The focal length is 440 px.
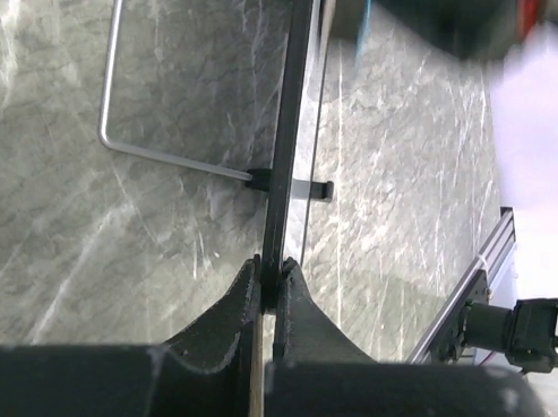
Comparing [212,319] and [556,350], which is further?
[556,350]

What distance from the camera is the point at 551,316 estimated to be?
521 mm

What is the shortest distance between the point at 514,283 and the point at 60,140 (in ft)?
2.857

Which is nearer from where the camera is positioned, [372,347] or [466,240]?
[372,347]

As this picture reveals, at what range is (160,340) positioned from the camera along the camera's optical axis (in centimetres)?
26.5

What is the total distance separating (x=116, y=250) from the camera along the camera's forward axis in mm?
243

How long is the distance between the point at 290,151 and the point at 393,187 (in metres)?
0.353

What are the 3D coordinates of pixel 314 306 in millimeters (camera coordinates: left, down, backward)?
(-8, 23, -102)

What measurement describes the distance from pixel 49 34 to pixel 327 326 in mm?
202

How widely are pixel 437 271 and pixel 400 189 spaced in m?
0.154

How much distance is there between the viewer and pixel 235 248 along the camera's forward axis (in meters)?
0.307

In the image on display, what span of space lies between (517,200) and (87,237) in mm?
776

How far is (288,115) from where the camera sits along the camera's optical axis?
0.138 metres

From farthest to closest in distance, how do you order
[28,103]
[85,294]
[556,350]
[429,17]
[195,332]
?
[556,350], [85,294], [28,103], [429,17], [195,332]

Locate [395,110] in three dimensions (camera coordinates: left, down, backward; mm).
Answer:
(-123, -104, -465)

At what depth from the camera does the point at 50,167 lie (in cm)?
21.7

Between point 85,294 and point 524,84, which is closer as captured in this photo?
point 85,294

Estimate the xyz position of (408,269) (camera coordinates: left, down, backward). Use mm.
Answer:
(-148, 70, -501)

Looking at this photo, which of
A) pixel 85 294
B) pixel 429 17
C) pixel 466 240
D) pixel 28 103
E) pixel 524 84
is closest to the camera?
pixel 429 17

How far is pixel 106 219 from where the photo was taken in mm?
238

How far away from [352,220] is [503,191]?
497mm

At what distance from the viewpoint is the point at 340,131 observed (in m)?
0.392

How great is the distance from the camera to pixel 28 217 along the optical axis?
0.690 ft
